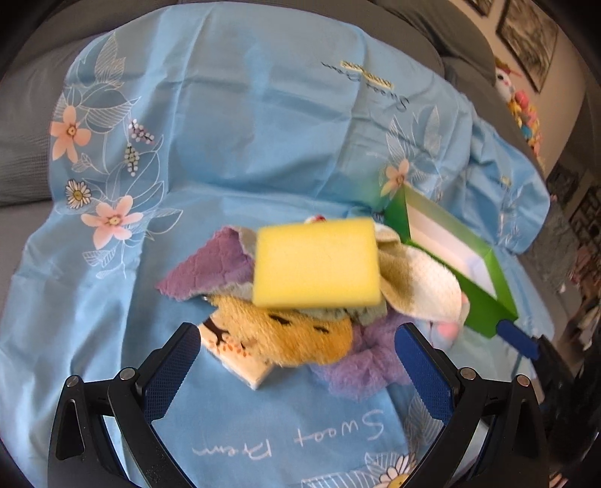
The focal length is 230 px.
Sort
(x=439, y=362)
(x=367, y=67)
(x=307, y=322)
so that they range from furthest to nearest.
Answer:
(x=367, y=67) → (x=307, y=322) → (x=439, y=362)

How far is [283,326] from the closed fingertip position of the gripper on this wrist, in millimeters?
44

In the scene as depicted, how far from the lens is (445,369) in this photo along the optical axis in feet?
0.22

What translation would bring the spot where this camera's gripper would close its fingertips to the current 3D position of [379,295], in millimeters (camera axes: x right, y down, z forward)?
(59, -6, 28)

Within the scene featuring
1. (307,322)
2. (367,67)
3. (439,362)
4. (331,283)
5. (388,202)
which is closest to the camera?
(439,362)

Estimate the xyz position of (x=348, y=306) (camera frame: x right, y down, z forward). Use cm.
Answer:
(3.7, 3.7, 16.5)

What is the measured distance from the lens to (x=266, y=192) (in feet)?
1.24

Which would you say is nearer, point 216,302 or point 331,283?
point 331,283

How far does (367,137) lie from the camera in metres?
0.33

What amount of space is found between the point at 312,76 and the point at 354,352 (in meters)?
0.37

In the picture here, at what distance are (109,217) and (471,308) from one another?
58.8cm

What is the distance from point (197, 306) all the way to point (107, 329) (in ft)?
0.35

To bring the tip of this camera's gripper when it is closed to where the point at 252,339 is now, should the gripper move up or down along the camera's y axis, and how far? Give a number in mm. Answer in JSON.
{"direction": "down", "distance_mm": 27}

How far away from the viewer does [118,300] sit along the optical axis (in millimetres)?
191

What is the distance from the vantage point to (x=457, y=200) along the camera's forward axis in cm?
50.6

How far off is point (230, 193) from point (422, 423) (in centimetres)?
42.4

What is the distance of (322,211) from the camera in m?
0.40

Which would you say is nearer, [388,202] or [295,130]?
[295,130]

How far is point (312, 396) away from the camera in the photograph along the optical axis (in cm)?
19.1

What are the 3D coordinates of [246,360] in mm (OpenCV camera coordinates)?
(-43, 89, 179)

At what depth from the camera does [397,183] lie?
0.41m

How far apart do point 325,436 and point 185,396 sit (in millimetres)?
131

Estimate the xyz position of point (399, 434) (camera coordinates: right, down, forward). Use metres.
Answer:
(0.101, 0.179, 0.165)

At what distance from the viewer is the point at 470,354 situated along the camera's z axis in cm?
26.2

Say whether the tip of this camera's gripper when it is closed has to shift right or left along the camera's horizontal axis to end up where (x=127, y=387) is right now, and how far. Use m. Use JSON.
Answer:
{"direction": "left", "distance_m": 0.058}

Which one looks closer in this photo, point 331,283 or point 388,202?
point 331,283

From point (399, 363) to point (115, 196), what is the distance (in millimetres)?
469
